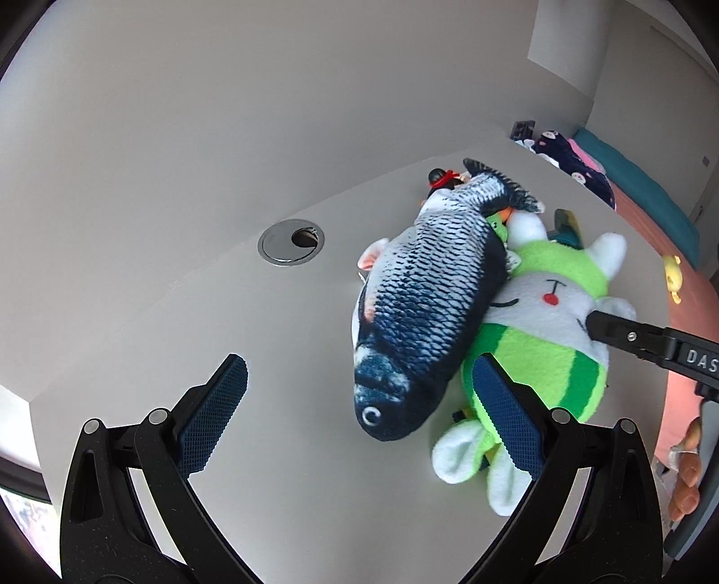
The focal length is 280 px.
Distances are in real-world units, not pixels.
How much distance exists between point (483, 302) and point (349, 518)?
15.8cm

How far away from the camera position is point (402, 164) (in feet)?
1.163

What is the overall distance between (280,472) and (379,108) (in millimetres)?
343

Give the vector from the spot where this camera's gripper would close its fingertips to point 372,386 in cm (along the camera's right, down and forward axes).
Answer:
(0.7, 2.1, 2.0)

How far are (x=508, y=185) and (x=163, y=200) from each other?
0.925ft

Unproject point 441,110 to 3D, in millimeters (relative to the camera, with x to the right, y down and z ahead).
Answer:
(116, -253, 326)

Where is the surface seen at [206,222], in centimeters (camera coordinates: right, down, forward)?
(-13.7, -5.8, 21.5)

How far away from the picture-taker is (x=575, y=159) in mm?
547

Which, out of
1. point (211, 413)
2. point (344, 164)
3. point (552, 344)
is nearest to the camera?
point (211, 413)

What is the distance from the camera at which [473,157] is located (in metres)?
0.415

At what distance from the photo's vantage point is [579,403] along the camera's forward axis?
4.07 inches

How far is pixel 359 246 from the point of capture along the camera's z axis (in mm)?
259

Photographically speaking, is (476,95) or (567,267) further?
(476,95)

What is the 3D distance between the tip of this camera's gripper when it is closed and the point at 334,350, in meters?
0.067

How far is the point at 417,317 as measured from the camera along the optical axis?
6.03 inches

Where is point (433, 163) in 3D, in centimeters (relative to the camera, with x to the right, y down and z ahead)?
(11.0, -18.7, 37.9)

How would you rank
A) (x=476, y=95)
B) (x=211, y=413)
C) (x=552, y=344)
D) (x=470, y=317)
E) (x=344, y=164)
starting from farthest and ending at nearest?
(x=476, y=95), (x=344, y=164), (x=470, y=317), (x=552, y=344), (x=211, y=413)

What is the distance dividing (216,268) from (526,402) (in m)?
0.256

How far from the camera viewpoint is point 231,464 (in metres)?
0.138

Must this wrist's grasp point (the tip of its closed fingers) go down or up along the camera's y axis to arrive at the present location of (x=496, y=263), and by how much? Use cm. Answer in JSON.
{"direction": "up", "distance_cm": 5.1}

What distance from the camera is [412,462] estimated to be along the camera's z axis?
147 mm

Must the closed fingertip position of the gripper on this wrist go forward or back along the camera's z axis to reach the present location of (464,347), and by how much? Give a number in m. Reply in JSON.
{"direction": "forward", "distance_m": 0.022}

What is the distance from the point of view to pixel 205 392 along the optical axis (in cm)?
7.5

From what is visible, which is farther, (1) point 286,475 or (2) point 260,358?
(2) point 260,358

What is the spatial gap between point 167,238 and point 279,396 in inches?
6.41

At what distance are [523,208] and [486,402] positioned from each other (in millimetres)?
176

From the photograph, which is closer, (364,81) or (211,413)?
(211,413)
